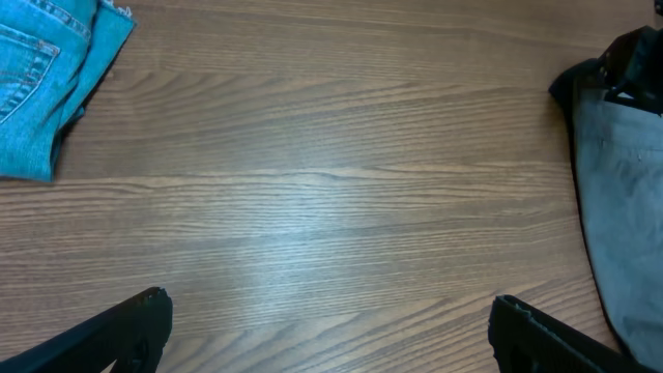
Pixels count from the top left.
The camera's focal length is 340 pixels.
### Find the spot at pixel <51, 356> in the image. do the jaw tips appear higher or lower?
higher

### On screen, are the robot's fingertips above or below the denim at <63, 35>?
below

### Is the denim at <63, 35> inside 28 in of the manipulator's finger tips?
yep

